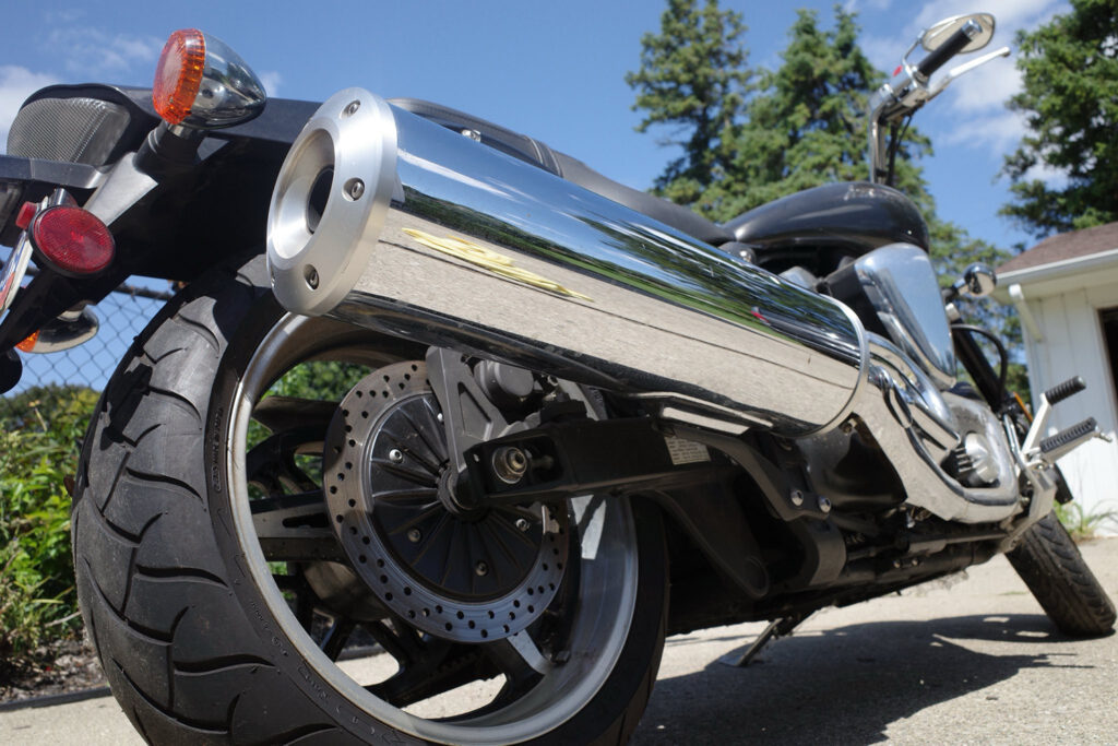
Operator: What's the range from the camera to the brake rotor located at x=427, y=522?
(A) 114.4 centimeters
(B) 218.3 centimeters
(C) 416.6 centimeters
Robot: A
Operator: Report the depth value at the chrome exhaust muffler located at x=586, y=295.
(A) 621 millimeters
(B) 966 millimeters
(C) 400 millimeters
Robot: B
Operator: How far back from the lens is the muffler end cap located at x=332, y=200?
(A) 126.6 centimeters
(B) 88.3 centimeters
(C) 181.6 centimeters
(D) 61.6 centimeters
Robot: B
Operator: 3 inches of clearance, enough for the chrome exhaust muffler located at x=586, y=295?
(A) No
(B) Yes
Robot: A
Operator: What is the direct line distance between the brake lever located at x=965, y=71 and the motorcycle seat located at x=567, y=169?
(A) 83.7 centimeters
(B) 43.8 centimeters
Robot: A
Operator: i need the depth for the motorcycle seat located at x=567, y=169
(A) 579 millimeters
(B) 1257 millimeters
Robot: B
